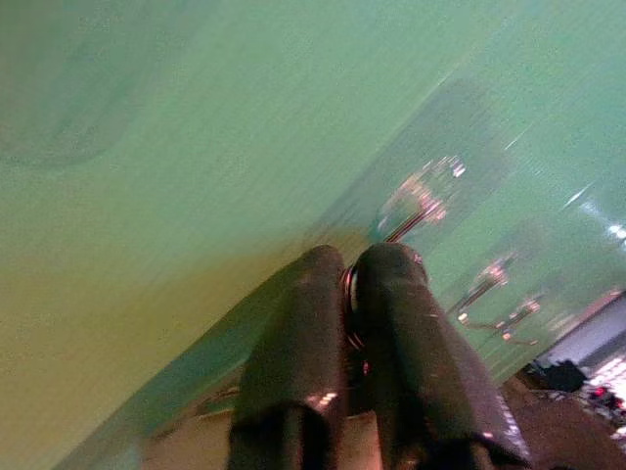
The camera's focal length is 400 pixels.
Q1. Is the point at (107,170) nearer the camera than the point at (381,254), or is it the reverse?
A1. point at (107,170)

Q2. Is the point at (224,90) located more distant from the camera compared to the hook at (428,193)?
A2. No.

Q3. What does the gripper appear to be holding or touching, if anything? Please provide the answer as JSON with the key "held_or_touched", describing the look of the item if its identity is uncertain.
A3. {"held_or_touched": "a thin, shiny metallic item between the fingertips"}

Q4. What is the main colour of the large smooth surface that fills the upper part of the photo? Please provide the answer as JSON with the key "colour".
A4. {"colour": "green"}

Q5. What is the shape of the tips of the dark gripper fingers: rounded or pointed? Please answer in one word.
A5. Rounded

